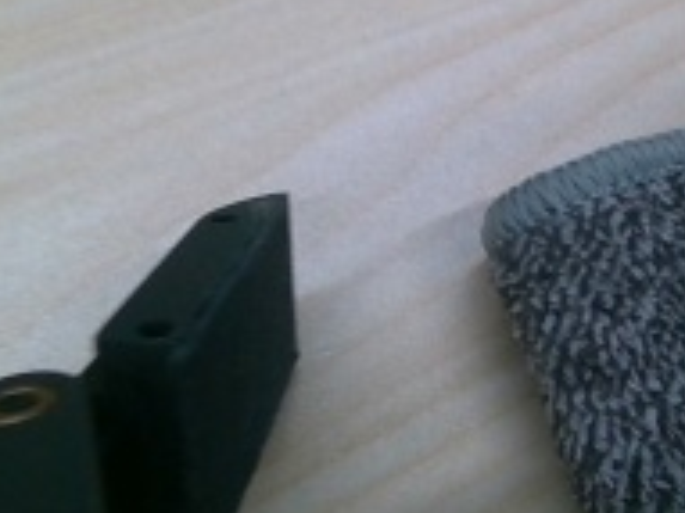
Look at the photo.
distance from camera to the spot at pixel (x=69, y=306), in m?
0.115 m
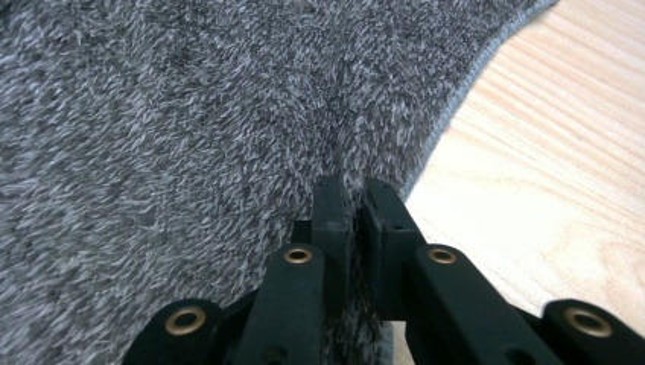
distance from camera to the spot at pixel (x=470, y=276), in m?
0.062 m
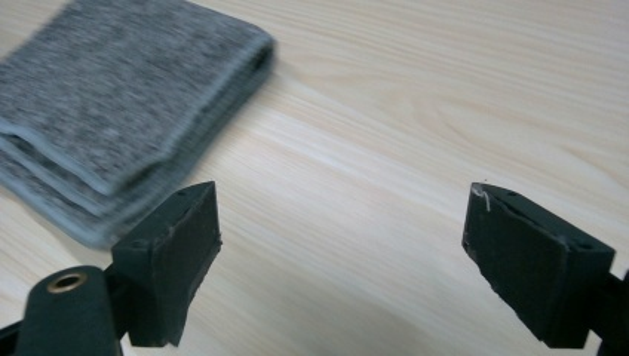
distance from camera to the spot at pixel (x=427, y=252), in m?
0.139 m
